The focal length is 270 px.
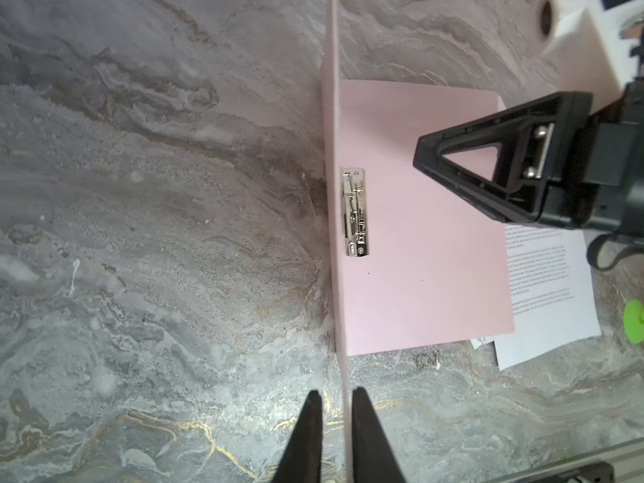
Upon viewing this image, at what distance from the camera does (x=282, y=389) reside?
27.9 centimetres

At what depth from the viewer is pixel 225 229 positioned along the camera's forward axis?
280 mm

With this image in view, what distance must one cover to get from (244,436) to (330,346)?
0.11 meters

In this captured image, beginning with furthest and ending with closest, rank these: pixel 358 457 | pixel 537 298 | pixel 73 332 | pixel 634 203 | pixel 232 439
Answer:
pixel 537 298 > pixel 232 439 > pixel 73 332 > pixel 634 203 > pixel 358 457

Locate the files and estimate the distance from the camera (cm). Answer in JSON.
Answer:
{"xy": [544, 283], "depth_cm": 40.0}

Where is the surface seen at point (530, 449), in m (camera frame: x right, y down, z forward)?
(0.300, 0.279, 0.364)

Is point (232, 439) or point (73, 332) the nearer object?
point (73, 332)

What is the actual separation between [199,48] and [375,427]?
0.35 meters

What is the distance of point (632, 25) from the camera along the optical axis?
0.14 metres

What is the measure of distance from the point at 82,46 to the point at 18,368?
0.866 ft

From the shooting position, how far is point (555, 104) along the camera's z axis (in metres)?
0.14

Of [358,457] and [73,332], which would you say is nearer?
[358,457]

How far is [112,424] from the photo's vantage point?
0.783 ft

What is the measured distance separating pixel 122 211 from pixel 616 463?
2.563 ft

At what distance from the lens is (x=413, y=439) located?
1.033ft

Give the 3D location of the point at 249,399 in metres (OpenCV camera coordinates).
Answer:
(-0.071, 0.147, 0.270)

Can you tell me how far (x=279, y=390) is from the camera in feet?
0.91

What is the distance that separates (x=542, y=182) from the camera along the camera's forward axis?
144mm
